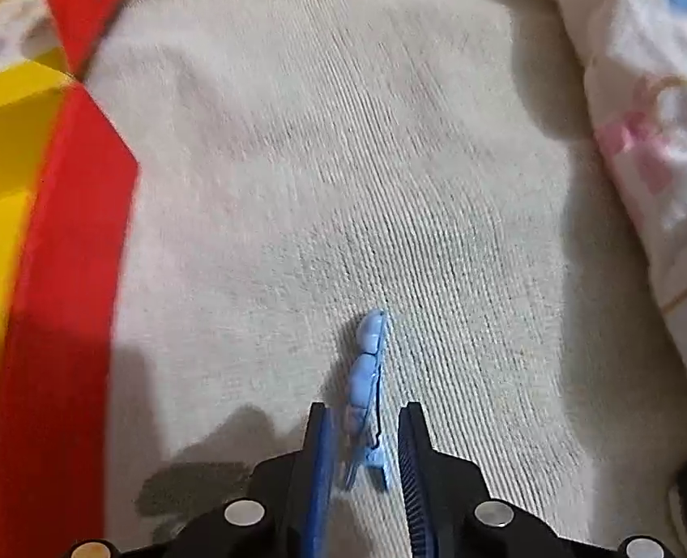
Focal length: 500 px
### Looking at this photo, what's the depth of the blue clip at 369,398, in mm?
146 mm

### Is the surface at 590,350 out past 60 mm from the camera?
yep

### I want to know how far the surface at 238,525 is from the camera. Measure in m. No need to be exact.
0.07 m

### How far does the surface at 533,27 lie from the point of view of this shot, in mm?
188 mm

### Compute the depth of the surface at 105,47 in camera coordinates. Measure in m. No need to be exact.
0.21 m

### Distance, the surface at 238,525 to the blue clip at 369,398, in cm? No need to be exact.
8 cm

